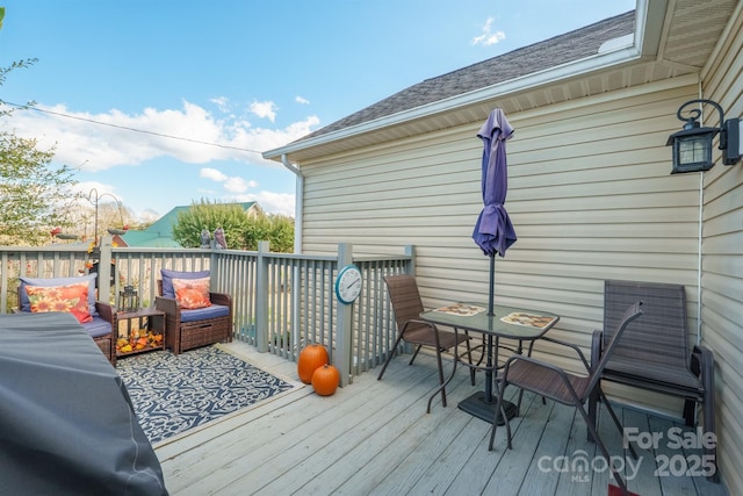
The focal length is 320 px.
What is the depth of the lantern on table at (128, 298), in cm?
408.0
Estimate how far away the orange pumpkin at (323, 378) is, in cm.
298.2
